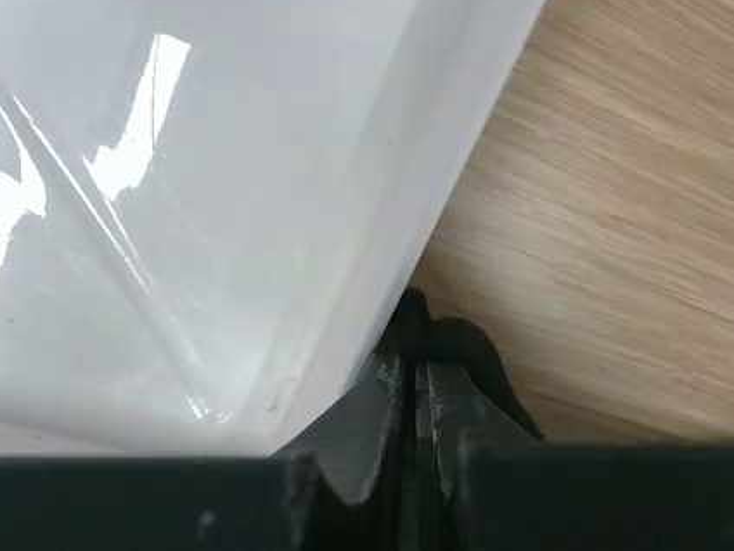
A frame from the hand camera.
What distance separates the surface at 277,219 from the camera (centimeters)? Approx. 16.6 centimetres.
Depth-wise, how much farther is the surface at 676,295 than the surface at 54,44 (centimeters)? Approx. 4.3 centimetres.
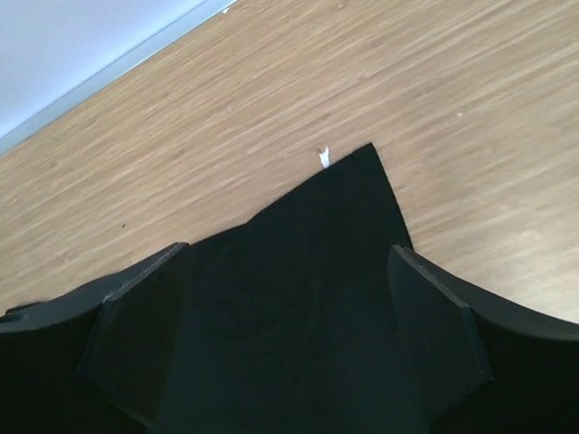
What distance separates the surface at 356,7 from the camera (centimeters)? Approx. 35.4 centimetres.
Depth-wise, how much farther is the surface at 9,257 than the surface at 286,320 (centimeters)? Approx. 11.8 centimetres.
